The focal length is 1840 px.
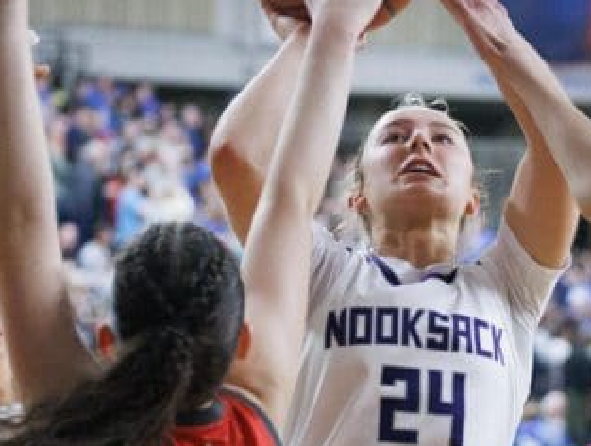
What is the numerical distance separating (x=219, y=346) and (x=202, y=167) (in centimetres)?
1639

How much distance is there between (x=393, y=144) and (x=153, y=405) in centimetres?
155

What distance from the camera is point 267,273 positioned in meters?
2.60

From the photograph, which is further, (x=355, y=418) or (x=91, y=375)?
(x=355, y=418)

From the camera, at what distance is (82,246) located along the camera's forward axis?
1596 cm

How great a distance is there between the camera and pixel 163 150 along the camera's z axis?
17.5 m

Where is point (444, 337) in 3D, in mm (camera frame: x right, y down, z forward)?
(286, 219, 3520)

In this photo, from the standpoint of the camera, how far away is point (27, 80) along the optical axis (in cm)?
264

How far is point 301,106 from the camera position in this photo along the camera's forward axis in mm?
2802

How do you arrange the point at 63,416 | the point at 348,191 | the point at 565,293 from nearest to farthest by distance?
the point at 63,416 → the point at 348,191 → the point at 565,293

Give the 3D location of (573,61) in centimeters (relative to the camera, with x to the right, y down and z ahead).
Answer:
(338, -196, 2251)

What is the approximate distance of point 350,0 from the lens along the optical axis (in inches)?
119

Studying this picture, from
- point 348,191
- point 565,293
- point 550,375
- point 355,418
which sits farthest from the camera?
point 565,293

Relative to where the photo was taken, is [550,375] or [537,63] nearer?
[537,63]

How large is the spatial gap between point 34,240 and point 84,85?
16.8 m

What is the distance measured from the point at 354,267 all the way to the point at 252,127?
15.6 inches

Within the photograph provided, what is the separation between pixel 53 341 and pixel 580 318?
1660 cm

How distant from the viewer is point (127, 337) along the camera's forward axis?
7.72 ft

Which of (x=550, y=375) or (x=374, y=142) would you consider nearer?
(x=374, y=142)

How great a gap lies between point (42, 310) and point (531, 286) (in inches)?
59.4

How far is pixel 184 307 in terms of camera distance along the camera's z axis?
7.64 ft

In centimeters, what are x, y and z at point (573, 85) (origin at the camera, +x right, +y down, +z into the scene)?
(339, -167, 2258)

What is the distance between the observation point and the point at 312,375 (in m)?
3.53
